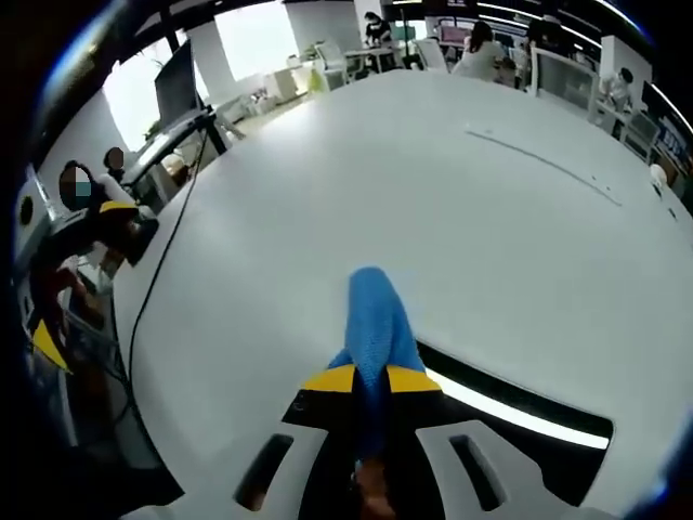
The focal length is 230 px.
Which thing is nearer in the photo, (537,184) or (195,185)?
(537,184)

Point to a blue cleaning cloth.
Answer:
(376, 320)

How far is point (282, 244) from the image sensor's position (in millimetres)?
209

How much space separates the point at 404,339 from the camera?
4.69 inches

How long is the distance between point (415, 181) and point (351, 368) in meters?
0.20

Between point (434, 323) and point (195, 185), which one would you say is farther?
point (195, 185)

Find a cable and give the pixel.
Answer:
[159, 264]

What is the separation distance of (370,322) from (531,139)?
417 millimetres

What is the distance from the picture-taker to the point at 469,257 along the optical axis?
0.552 feet

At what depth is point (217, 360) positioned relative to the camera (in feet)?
0.50

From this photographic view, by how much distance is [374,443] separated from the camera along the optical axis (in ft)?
0.28

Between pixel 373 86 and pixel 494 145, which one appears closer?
pixel 494 145

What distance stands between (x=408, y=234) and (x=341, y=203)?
3.12 inches

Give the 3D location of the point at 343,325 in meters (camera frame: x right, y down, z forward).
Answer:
(-0.010, 0.042, 0.155)

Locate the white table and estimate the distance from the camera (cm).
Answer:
[433, 194], 21.4 cm

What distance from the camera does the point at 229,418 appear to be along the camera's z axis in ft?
0.41

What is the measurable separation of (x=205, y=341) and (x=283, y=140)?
36.2 centimetres

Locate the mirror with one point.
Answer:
[518,418]

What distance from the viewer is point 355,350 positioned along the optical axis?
0.11m

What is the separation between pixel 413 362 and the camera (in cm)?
11.2

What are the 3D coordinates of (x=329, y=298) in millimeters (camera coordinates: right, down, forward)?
(-22, 25, 169)
